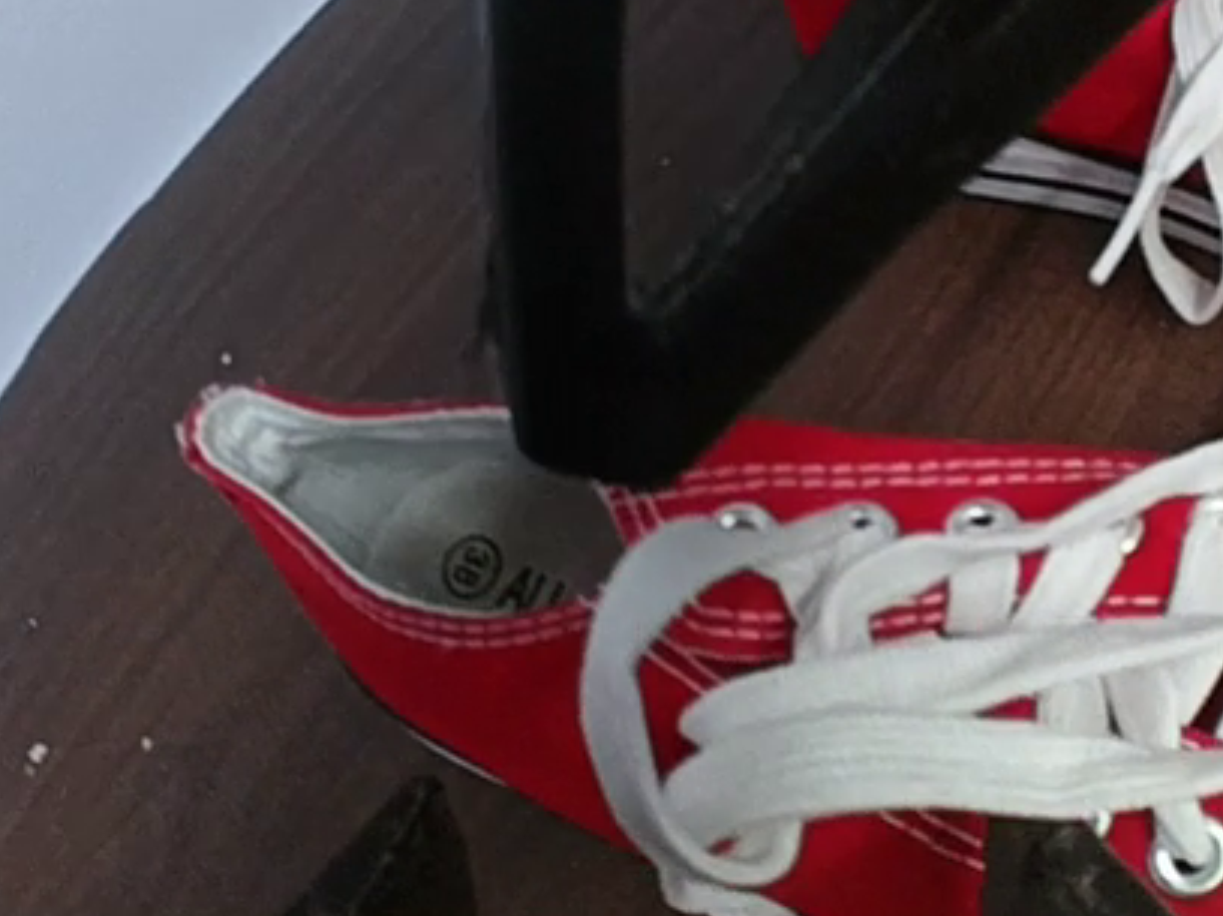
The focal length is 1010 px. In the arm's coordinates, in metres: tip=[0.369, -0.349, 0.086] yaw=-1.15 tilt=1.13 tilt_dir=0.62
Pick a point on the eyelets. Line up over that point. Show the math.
Eyelets: at (1191, 860)
Spot straight below the gripper: (816, 865)
Gap right in the image ≈ 0.046 m
Gap up in the image ≈ -0.007 m
Image right, in the arm's axes = (cos(yaw), sin(yaw)) = (cos(-1.15), sin(-1.15)) = (0.408, -0.913)
Image up, in the arm's axes = (-sin(yaw), cos(yaw)) = (0.913, 0.408)
Move = gap right × image right + gap up × image up = 0.046 × (0.408, -0.913) + (-0.007) × (0.913, 0.408) = (0.012, -0.045) m
Target = tip + move = (0.369, -0.349) + (0.012, -0.045) = (0.381, -0.394) m
Distance to move = √(0.012² + (-0.045)²) = 0.047 m
Lined up before moving (within 0.02 m)? 0.047 ≥ 0.02, so no
